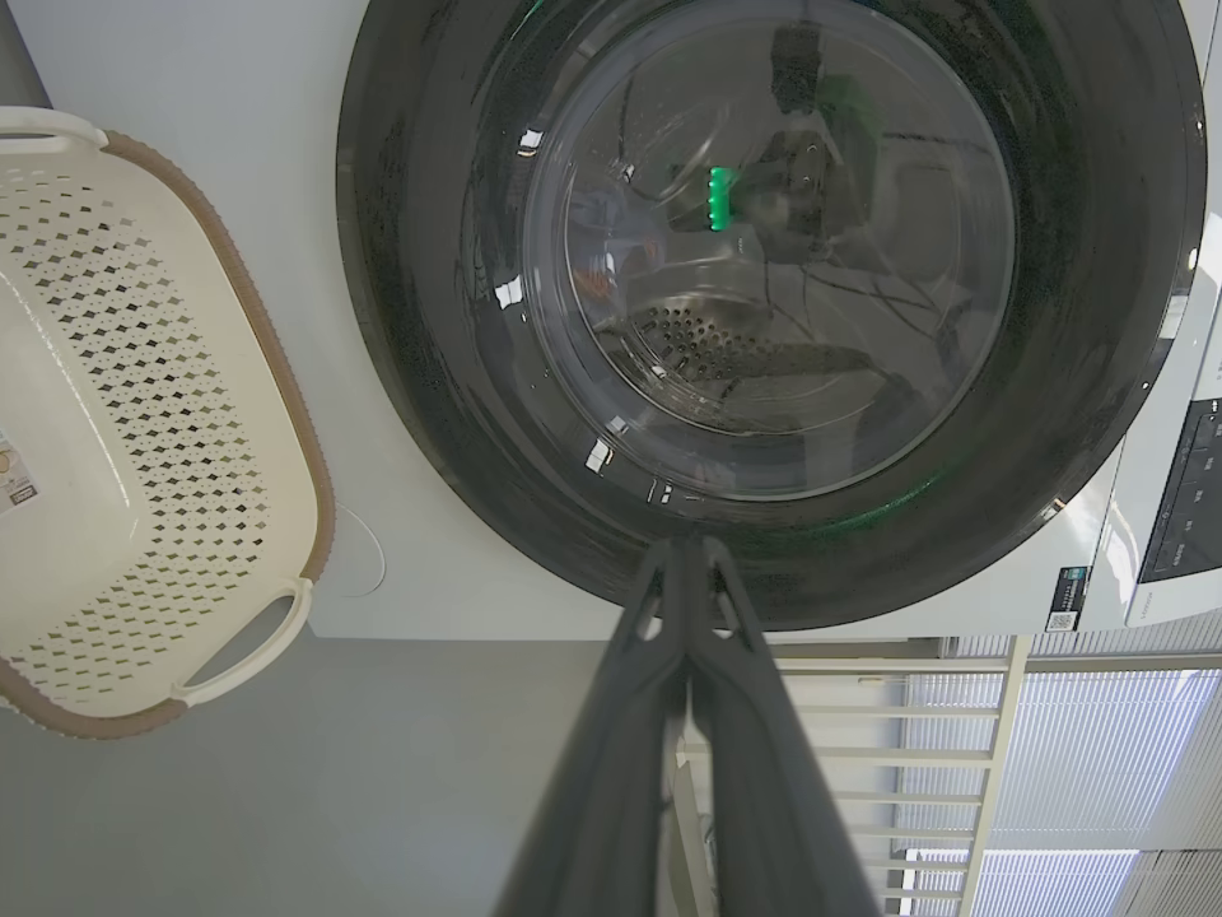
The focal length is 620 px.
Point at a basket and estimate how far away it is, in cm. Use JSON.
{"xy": [96, 420], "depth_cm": 39.2}
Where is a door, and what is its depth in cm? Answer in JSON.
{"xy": [1087, 320], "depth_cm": 32.5}
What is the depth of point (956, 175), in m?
0.332
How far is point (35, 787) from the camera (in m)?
0.346
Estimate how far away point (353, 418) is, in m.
0.432
